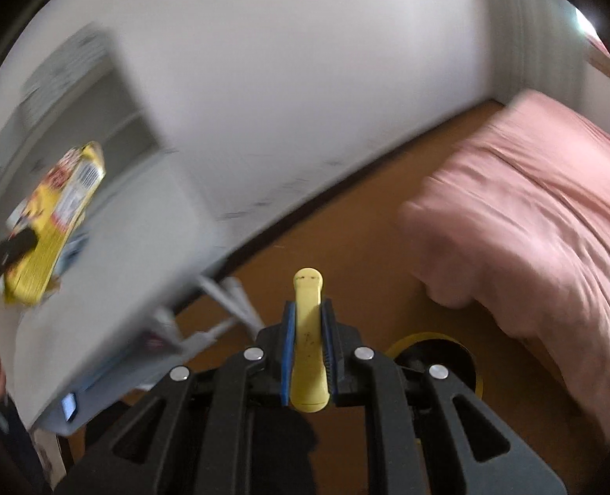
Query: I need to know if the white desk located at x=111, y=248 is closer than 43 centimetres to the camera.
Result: Yes
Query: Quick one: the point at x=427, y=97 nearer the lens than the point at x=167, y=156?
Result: No
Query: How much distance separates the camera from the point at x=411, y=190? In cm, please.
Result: 110.2 centimetres
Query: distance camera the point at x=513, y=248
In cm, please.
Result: 32.2 centimetres
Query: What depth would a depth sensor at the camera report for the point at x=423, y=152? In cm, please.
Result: 127.5 centimetres
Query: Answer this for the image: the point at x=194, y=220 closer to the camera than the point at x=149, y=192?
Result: Yes
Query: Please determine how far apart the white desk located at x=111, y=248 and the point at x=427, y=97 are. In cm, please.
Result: 166.9 centimetres
